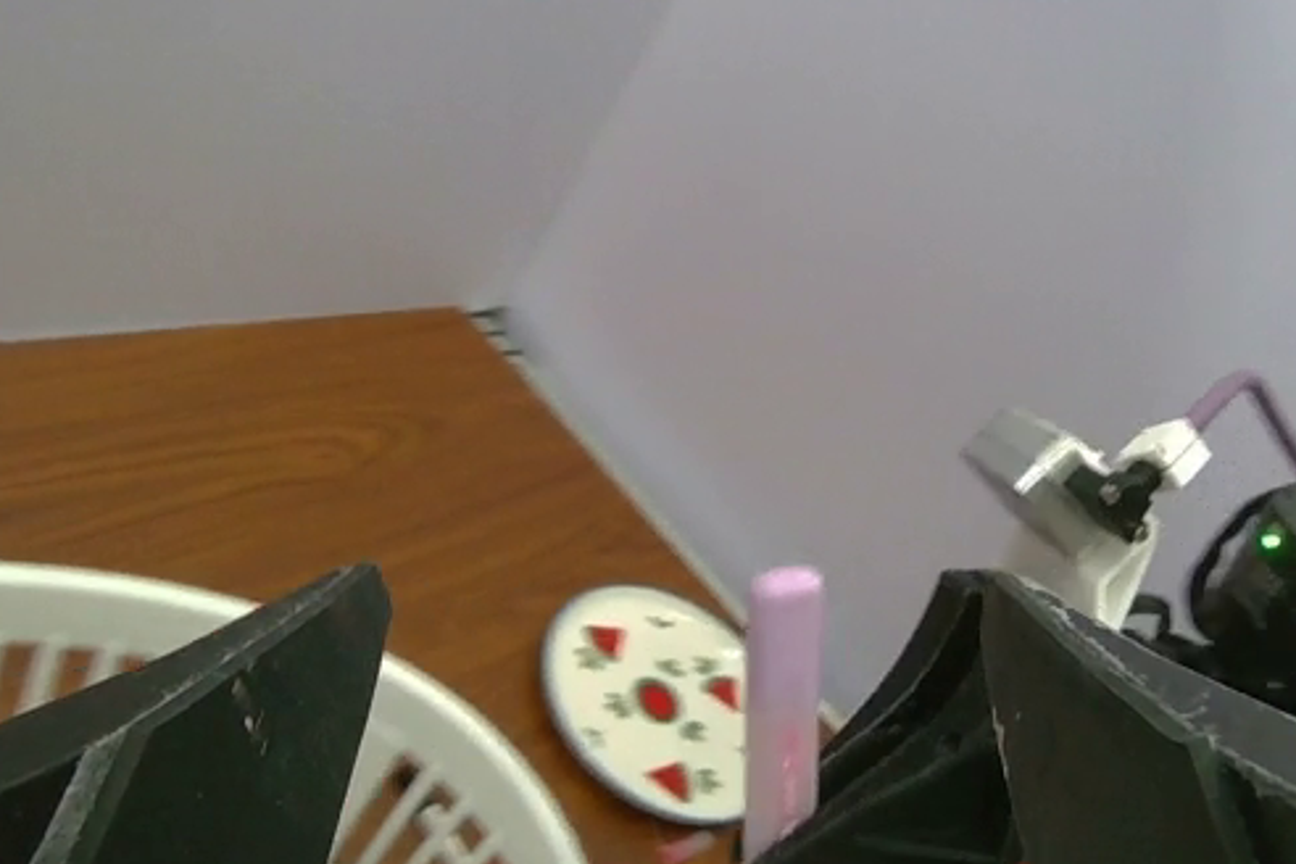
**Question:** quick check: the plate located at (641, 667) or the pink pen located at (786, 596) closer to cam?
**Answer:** It's the pink pen.

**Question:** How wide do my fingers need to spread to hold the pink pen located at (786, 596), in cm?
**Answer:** The pink pen located at (786, 596): about 2.1 cm.

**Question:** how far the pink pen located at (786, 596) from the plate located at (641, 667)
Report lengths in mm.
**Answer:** That's roughly 522 mm.

